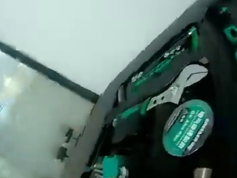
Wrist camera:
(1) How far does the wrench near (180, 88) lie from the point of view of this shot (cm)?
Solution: 14.7 centimeters
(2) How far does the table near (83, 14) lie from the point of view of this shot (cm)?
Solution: 50.4 centimeters
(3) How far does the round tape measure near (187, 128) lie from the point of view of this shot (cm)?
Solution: 10.5 centimeters
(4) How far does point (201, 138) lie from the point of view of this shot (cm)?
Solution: 8.8 centimeters
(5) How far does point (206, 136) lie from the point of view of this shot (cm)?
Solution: 8.4 centimeters
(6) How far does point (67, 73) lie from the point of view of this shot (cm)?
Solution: 83.3 centimeters
